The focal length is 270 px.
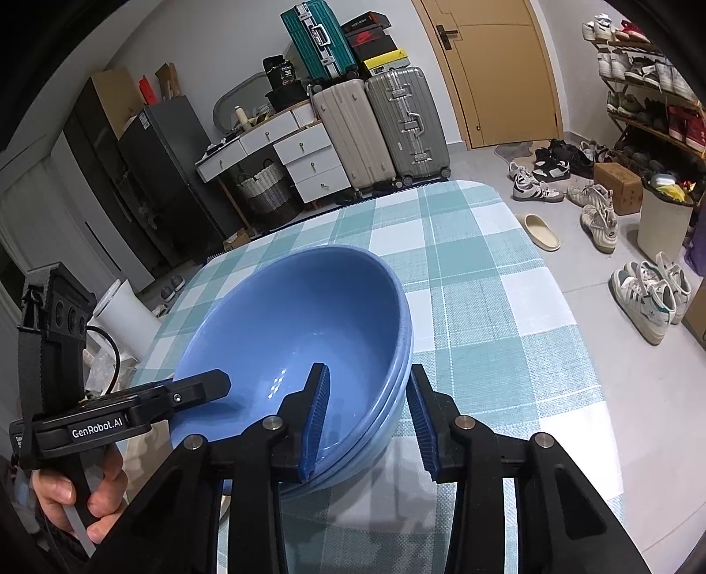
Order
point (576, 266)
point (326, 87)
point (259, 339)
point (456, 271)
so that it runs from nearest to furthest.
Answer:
point (259, 339) < point (456, 271) < point (576, 266) < point (326, 87)

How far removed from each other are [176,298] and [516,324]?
2642 millimetres

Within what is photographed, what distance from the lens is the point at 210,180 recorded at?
182.2 centimetres

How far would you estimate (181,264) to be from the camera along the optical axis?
8.423 feet

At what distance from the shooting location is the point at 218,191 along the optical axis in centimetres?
208.2

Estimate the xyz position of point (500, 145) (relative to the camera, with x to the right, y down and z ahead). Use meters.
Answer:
(1.208, -1.438, 1.885)

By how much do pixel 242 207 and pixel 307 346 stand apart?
2435mm

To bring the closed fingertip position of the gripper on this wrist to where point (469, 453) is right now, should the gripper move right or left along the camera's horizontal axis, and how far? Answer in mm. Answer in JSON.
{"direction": "right", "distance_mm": 30}

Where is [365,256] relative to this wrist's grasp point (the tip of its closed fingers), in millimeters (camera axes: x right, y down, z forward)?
(-1, -70, 50)

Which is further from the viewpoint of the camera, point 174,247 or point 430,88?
point 174,247

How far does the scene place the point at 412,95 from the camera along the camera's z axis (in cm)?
128.7

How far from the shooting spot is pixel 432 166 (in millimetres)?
1633

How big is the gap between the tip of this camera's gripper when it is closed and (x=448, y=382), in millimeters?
117

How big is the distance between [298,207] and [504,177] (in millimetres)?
1603

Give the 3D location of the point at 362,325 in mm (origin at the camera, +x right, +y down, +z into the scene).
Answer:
(-2, 15, 202)

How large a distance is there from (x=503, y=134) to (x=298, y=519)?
8.982 ft

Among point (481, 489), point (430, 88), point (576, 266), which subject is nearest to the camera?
point (481, 489)

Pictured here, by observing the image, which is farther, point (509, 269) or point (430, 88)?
point (430, 88)

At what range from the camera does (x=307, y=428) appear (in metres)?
0.083

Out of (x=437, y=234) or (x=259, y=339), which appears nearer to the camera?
(x=259, y=339)

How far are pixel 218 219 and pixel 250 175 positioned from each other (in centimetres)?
49.4

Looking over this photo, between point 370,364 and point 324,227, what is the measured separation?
1.289 feet

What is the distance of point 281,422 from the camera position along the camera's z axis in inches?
3.18

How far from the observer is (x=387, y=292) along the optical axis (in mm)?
166

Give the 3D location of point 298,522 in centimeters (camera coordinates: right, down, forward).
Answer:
(-5.7, 18.3, 17.0)

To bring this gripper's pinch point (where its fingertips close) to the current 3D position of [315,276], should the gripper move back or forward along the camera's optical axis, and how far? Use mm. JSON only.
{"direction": "forward", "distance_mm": 93}

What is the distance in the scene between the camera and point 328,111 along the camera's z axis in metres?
1.418
